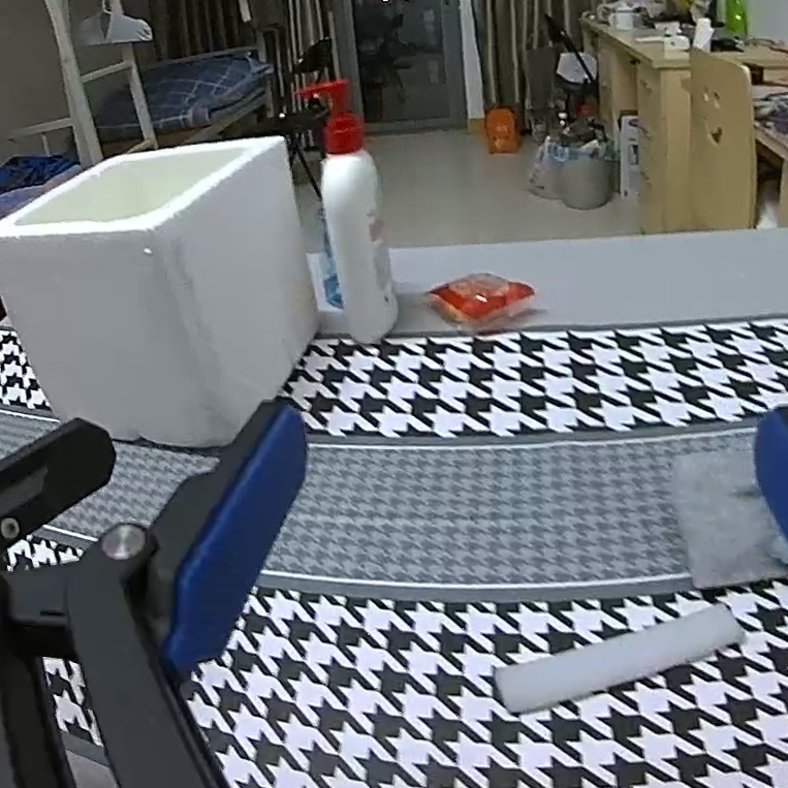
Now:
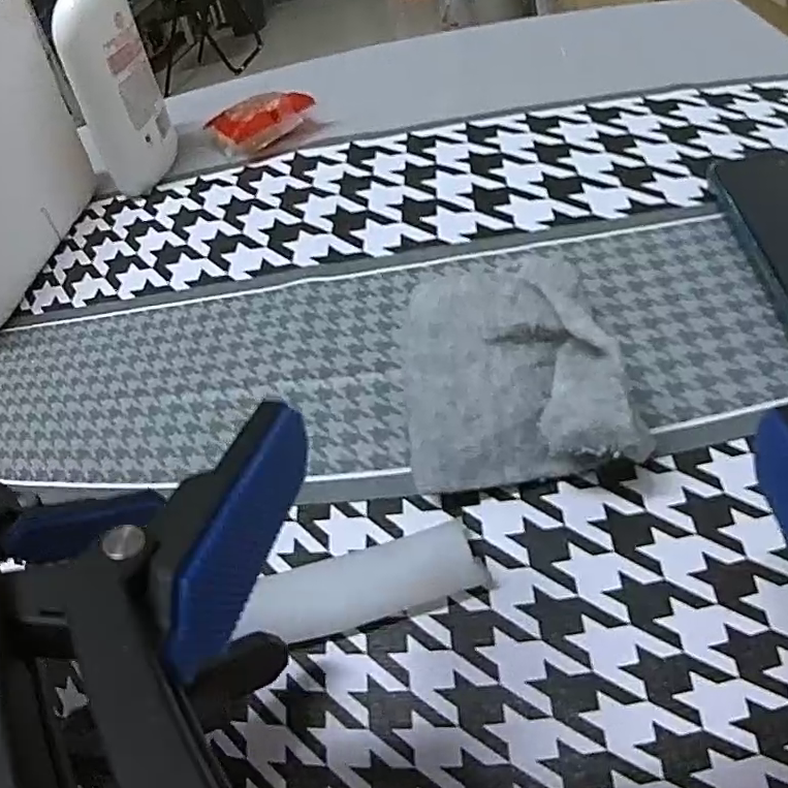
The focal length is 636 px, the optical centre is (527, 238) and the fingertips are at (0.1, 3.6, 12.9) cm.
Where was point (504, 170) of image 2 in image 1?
[699, 372]
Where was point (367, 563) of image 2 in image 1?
[667, 632]
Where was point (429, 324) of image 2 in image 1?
[693, 482]
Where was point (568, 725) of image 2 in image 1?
out of view
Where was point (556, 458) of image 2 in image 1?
[780, 565]
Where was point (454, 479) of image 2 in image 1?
[720, 578]
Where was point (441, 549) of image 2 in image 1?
[717, 621]
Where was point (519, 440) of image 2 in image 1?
[758, 554]
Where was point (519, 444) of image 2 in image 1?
[758, 557]
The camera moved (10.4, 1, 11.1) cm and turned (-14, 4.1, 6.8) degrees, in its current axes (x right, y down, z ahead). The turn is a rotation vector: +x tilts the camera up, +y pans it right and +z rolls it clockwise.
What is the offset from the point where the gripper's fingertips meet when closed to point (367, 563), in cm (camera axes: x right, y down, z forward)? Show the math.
Match in image 1: (667, 632)
Lens distortion: too large to triangulate
Depth by eye: about 15.5 cm
Right of the camera: about -4.4 cm
Down from the camera: about 9.0 cm
Offset = (right, down, depth) - fingertips = (-4.4, 9.0, 15.5) - (0.1, 3.6, 12.9) = (-4.5, 5.4, 2.6) cm
Between the fingers? no
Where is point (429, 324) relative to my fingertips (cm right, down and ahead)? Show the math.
Match in image 1: (693, 482)
Lens distortion: too large to triangulate
Depth by eye: about 20.9 cm
Right of the camera = (x - centre x) * depth / focal length = (429 - 527) * 20.9 / 636 = -3.2 cm
Down from the camera = (y - centre y) * depth / focal length = (324 - 238) * 20.9 / 636 = 2.8 cm
Offset = (right, down, depth) - fingertips = (-3.2, 2.8, 20.9) - (0.1, 3.6, 12.9) = (-3.3, -0.8, 8.0) cm
Between the fingers? no
